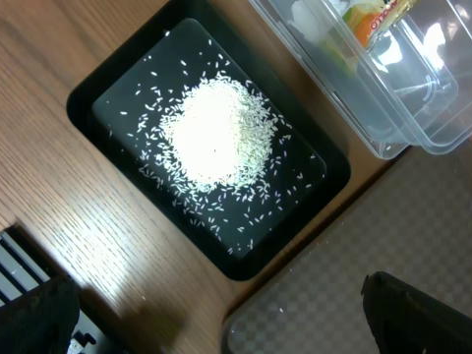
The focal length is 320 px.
[request] What lateral and vertical jog brings the TCP onto the line toward the black tray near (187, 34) (centimetres)? Number only. Count right and up as positive.
[reply] (-3.7, +5.8)
[request] Would the gripper still be short of the black tray after advancing 10cm in the direction it points? Return a boolean.
[reply] True
